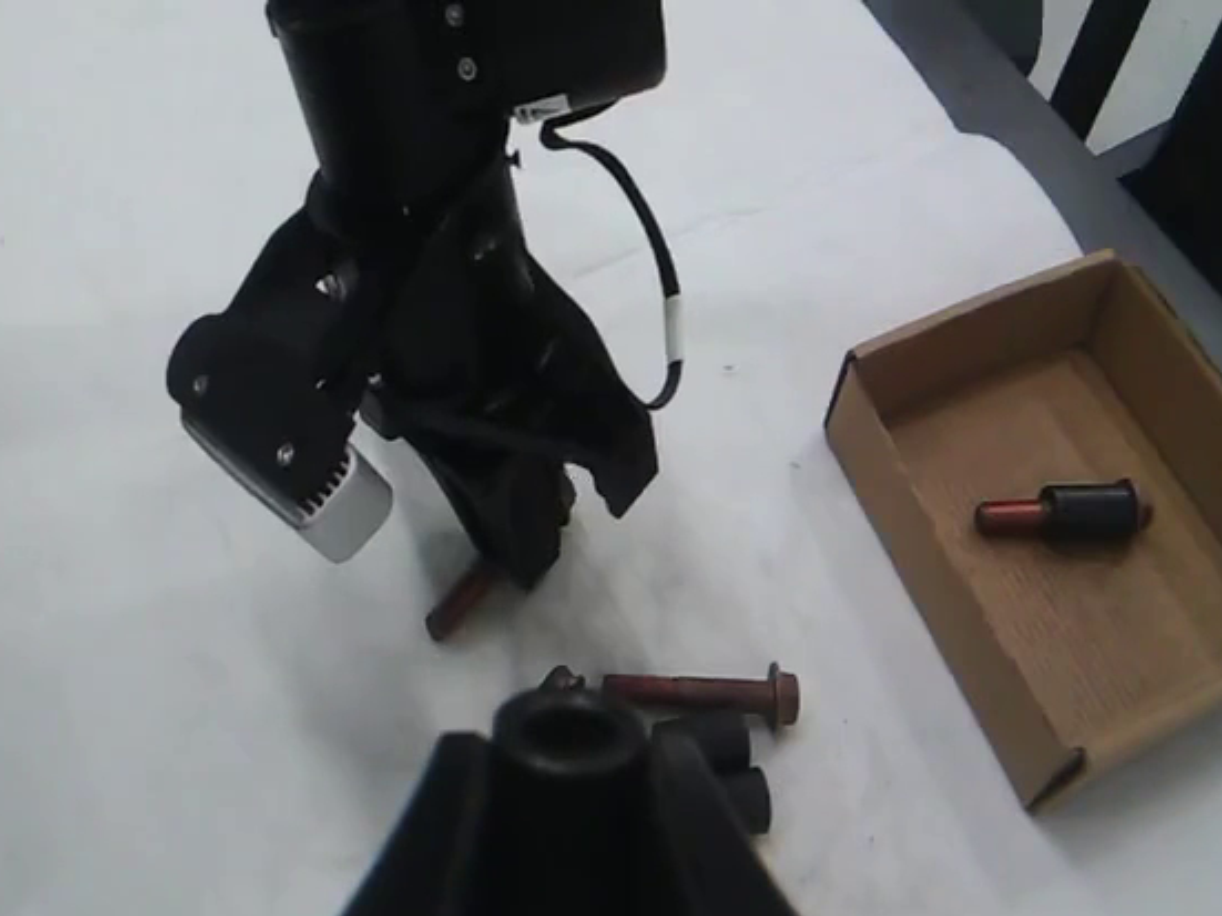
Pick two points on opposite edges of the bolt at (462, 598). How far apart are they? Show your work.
True size ≈ 3.4 cm
Opposite edges: (431, 635), (492, 564)
Size in the image = √((492 - 431)² + (635 - 564)²) = 94 px
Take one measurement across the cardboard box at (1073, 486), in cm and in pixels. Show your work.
True size ≈ 16.1 cm
Opposite edges: (974, 301), (1197, 715)
Size in the image = √((1197 - 974)² + (715 - 301)²) = 470 px
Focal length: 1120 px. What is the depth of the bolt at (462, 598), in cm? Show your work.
Depth = focal length × true size / size in the image = 1120 × 3.4 / 94 = 40.5 cm
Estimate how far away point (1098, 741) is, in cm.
34.8
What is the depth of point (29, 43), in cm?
53.9
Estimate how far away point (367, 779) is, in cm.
37.5
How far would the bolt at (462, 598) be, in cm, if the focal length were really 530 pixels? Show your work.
Depth = focal length × true size / size in the image = 530 × 3.4 / 94 = 19.2 cm
